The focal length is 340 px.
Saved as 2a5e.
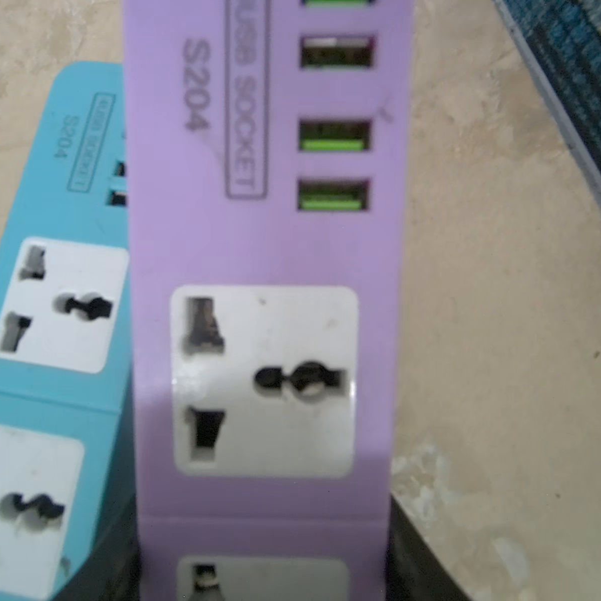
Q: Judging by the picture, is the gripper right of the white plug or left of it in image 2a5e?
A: Right.
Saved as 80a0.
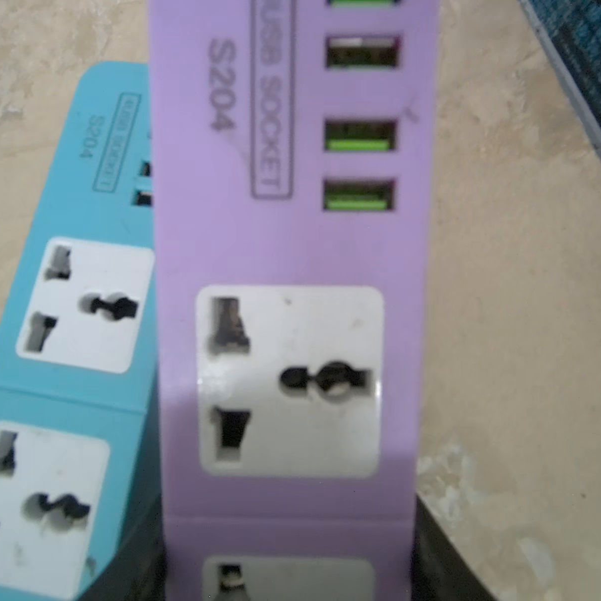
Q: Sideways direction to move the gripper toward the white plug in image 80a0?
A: Left.
